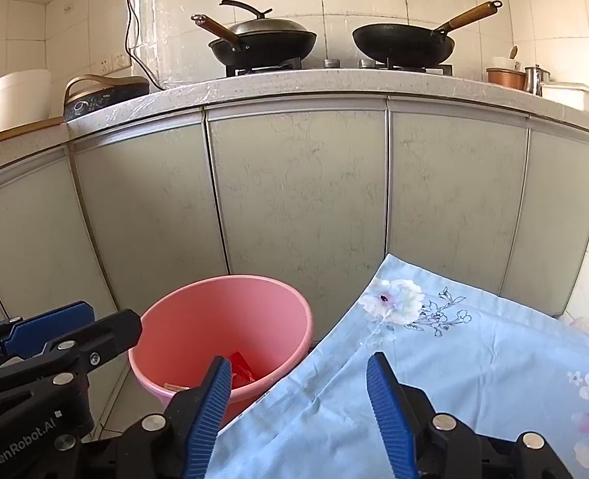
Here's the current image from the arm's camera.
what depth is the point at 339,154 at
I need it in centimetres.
67.8

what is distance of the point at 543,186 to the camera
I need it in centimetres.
67.9

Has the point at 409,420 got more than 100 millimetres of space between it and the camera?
No.

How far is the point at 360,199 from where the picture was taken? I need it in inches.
28.3

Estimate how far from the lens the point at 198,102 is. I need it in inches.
24.2

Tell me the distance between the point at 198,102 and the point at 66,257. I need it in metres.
0.482

